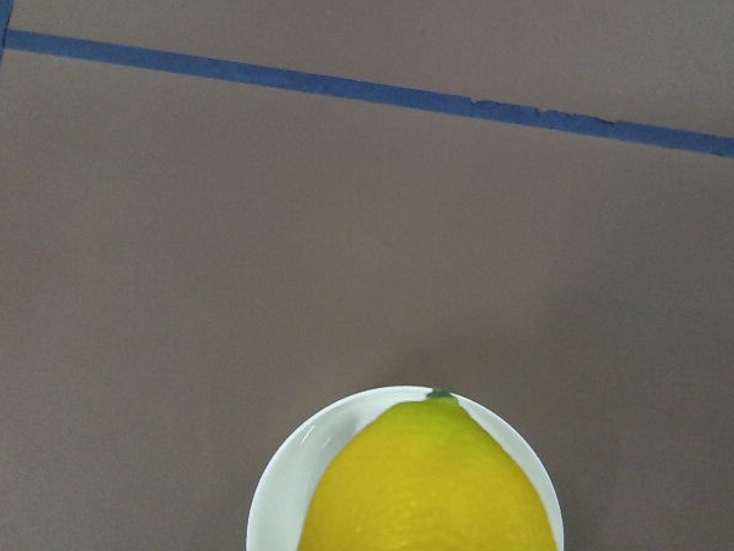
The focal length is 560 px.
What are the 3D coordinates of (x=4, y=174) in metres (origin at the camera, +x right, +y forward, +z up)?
(-0.175, 0.274, 0.049)

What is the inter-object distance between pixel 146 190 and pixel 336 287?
10.3 centimetres

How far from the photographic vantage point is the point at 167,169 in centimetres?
27.3

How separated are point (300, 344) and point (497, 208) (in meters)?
0.12

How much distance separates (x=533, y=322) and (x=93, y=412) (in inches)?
8.37

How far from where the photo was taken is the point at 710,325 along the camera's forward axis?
0.27 meters

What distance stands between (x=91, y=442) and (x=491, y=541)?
0.20 meters

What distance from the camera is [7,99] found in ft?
0.91

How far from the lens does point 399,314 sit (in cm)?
26.8

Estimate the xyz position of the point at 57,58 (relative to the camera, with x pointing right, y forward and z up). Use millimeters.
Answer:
(-151, 277, 106)

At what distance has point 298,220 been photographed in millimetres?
271

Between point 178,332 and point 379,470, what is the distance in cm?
14.3

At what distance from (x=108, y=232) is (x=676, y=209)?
0.27 meters

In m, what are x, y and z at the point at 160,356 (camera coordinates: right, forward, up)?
(-0.098, 0.268, -0.039)

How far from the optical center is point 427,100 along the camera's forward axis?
0.27m

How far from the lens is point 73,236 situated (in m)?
0.27

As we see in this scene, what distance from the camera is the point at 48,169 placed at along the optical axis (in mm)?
274

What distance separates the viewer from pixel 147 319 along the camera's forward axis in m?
0.27
